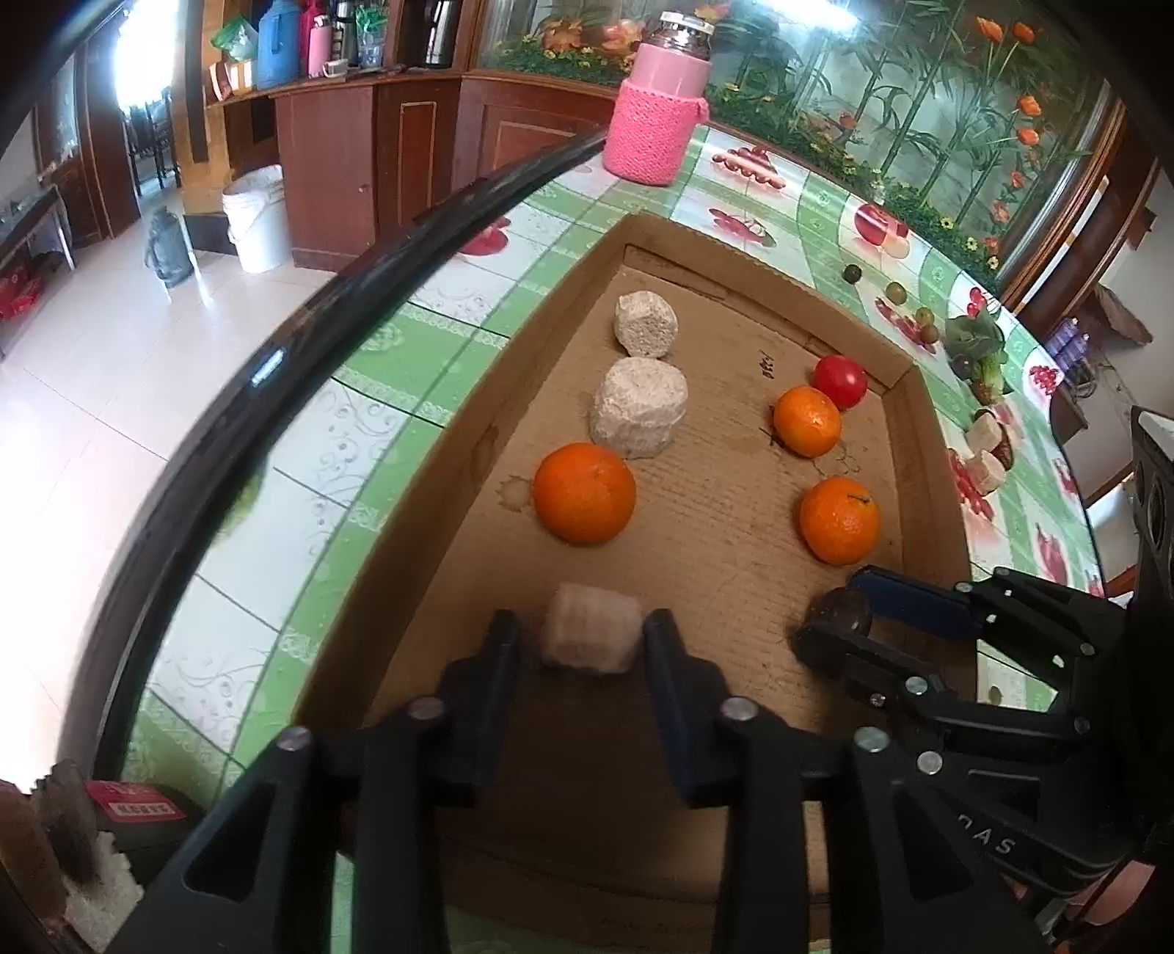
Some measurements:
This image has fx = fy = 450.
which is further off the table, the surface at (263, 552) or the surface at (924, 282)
the surface at (924, 282)

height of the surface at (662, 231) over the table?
about 31 millimeters

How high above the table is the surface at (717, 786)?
about 63 millimeters

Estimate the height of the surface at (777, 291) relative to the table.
about 28 millimeters

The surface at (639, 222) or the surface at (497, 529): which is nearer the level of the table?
the surface at (497, 529)

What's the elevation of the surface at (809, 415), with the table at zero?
about 27 millimeters

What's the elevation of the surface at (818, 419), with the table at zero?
about 28 millimeters

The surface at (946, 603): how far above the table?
about 44 millimeters

